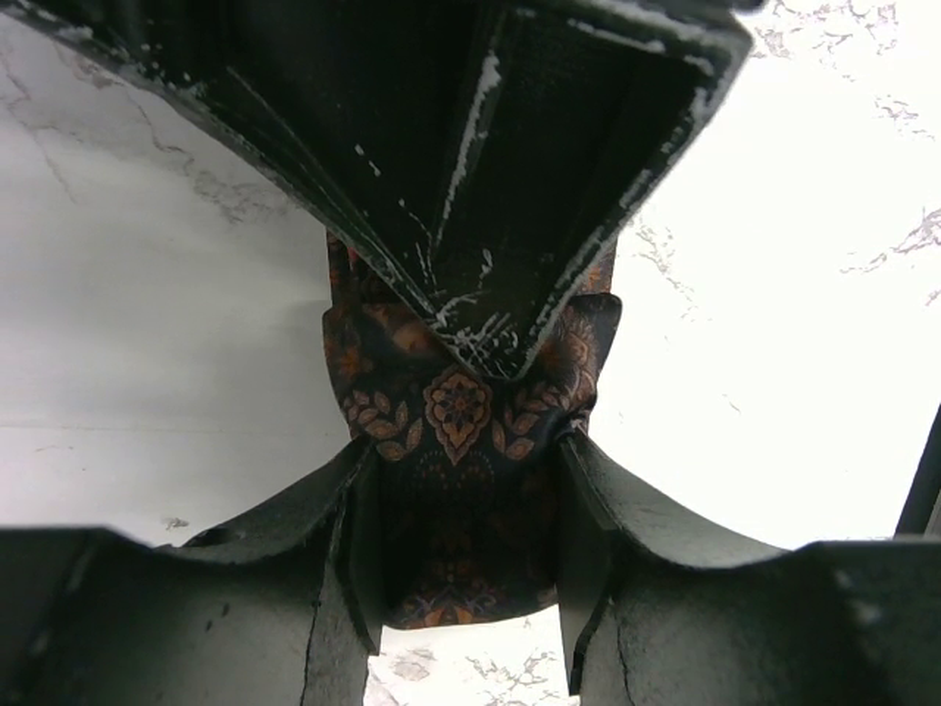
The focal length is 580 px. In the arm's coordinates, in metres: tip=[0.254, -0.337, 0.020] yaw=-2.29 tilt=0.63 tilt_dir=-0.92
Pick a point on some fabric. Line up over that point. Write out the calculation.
Fabric: at (462, 437)
Going straight down, the gripper lands at: (472, 427)
Offset right in the image ≈ -0.006 m
Offset up in the image ≈ 0.012 m
Image right, in the arm's axes = (cos(yaw), sin(yaw)) = (cos(-2.29), sin(-2.29)) = (-0.659, -0.752)
Image up, in the arm's axes = (-sin(yaw), cos(yaw)) = (0.752, -0.659)
Move = offset right × image right + offset up × image up = -0.006 × (-0.659, -0.752) + 0.012 × (0.752, -0.659) = (0.013, -0.003) m
Target = tip + move = (0.254, -0.337) + (0.013, -0.003) = (0.267, -0.340) m
Distance to move = √(0.013² + (-0.003)²) = 0.013 m
Lined up before moving (within 0.02 m)? 0.013 < 0.02, so yes
